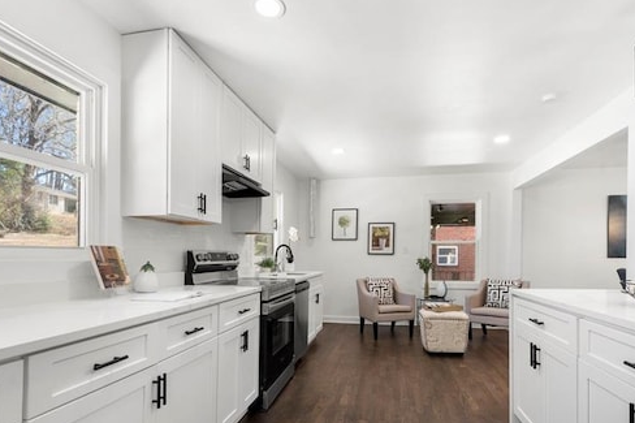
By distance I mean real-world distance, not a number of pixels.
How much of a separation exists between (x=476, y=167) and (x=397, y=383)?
357 centimetres

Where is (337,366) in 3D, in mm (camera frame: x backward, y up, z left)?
(-3574, -1614, -209)

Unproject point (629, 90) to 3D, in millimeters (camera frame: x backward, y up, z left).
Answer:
(-2659, 892, -2312)

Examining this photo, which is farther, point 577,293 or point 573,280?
point 573,280

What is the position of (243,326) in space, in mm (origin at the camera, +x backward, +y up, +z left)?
(-2281, -759, 486)

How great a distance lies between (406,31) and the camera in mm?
2053

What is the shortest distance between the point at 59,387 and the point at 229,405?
1267mm

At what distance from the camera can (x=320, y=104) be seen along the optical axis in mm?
3095

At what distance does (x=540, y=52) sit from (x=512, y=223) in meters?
3.87

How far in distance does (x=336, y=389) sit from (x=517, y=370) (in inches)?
56.1

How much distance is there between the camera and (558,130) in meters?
3.63

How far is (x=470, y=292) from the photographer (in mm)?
5621

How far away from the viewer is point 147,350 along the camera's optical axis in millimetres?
1383

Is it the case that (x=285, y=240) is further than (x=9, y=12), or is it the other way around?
(x=285, y=240)

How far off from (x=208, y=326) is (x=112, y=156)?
111 centimetres

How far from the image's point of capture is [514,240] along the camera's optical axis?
5.47 m

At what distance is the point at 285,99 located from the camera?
118 inches

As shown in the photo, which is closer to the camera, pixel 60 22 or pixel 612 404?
pixel 612 404

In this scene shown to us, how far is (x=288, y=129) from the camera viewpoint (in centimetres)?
375

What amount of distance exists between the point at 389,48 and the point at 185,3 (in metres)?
1.19

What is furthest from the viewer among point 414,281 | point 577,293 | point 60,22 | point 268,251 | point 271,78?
point 414,281

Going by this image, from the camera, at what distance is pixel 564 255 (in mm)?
5383

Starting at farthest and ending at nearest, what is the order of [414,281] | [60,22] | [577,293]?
[414,281]
[577,293]
[60,22]
